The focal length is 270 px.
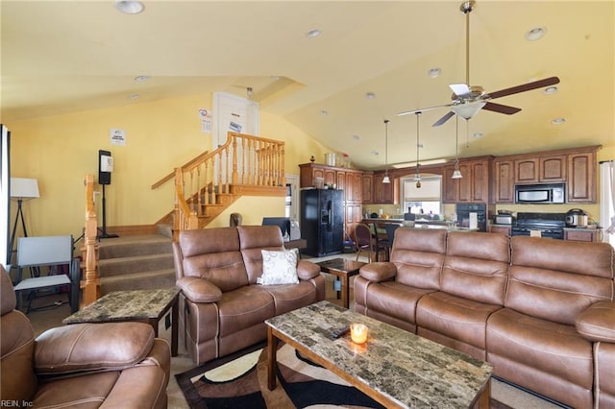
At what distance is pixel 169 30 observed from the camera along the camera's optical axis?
2.49m

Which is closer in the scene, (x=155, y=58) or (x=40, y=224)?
(x=155, y=58)

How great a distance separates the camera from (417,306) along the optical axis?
2.44 metres

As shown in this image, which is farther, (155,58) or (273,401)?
(155,58)

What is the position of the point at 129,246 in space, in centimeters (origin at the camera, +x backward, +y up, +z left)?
(-396, -61, 262)

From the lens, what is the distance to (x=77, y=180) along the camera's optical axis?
446cm

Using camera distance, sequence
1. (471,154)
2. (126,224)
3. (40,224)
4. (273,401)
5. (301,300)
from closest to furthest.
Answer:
(273,401) < (301,300) < (40,224) < (126,224) < (471,154)

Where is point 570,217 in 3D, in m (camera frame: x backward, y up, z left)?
(-5.39, -0.26, -5.25)

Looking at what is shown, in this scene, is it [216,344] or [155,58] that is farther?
[155,58]

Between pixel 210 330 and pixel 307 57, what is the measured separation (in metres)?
3.55

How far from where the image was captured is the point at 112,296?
2.21 metres

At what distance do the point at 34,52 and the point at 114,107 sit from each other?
2.63 metres

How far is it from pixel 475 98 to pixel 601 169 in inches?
185

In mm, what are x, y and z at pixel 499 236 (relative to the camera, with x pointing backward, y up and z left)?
(-2625, -313, -1864)

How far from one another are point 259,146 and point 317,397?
422cm

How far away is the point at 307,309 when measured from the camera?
224 centimetres

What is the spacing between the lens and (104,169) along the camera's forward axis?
4430mm

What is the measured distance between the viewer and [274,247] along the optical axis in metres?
3.32

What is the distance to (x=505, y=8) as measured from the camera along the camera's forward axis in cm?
296

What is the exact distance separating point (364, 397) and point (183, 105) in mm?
5750

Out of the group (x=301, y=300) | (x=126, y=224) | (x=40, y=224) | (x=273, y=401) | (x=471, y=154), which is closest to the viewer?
(x=273, y=401)

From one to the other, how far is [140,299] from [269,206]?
3130 mm

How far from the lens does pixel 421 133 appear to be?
6.09m
